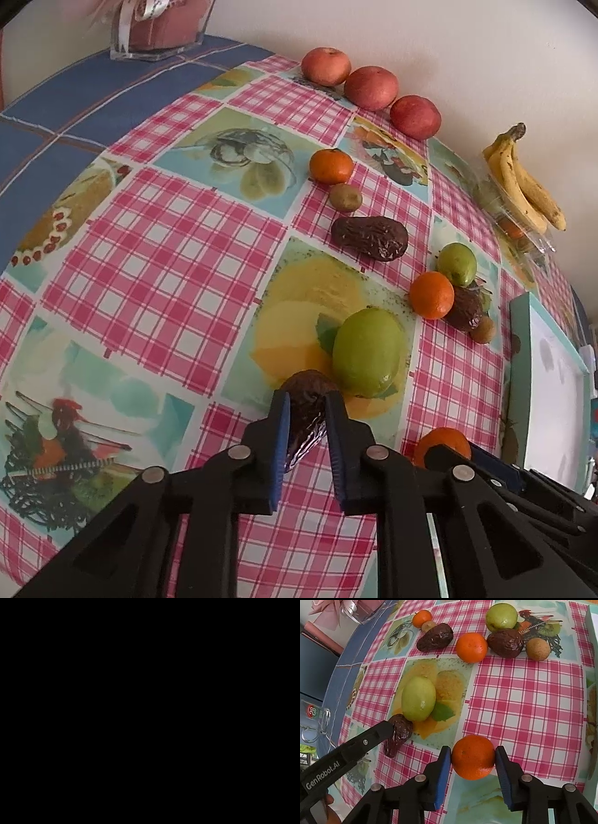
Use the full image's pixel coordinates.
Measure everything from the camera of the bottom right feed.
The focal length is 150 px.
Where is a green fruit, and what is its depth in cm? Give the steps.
Position in the image: (418, 699)
Opposite edges: (418, 675), (418, 722)
Size in the image = 722 − 675 = 47 px
Real size ≈ 5.0 cm
Depth = focal length × real size ÷ size in the image = 150 × 5.0 ÷ 47 = 16.0 cm
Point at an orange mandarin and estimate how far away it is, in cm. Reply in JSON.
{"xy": [473, 756], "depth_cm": 10.9}
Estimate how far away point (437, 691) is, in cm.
17.9
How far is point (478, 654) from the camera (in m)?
0.15
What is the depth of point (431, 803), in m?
0.06
